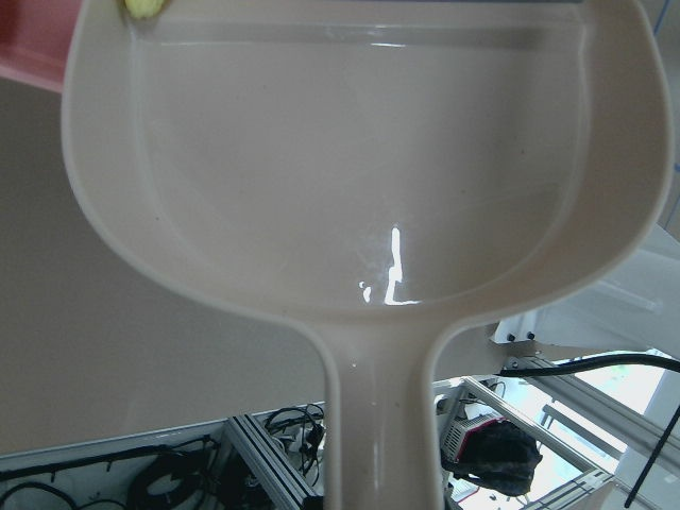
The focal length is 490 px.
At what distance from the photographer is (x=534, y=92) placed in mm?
215

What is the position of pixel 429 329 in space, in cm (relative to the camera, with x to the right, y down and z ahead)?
(2.7, 2.1, 14.7)

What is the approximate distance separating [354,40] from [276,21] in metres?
0.034

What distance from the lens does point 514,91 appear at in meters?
0.216

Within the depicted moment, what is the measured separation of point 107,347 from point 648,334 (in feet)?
2.135

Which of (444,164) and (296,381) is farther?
(296,381)

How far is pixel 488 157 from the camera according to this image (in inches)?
8.46

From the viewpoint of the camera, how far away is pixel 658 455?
25.38 inches

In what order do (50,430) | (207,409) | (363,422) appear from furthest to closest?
(207,409) > (50,430) > (363,422)

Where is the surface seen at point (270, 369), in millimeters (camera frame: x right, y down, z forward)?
(-69, 109, 485)

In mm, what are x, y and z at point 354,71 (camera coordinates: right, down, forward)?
(6, -81, 215)

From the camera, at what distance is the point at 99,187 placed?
16.9 centimetres

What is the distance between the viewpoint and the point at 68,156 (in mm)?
163

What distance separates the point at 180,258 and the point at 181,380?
0.277 meters

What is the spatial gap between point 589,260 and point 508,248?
0.035 metres

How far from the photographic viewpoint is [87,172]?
6.57 inches

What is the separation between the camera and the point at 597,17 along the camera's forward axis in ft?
0.686

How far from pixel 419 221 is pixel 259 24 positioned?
0.109 meters

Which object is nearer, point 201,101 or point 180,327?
point 201,101

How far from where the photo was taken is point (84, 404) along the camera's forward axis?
377 millimetres

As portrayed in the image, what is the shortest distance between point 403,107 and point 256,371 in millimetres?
331

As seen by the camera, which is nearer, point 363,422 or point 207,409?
point 363,422

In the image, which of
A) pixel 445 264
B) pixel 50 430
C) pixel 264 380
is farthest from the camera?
pixel 264 380
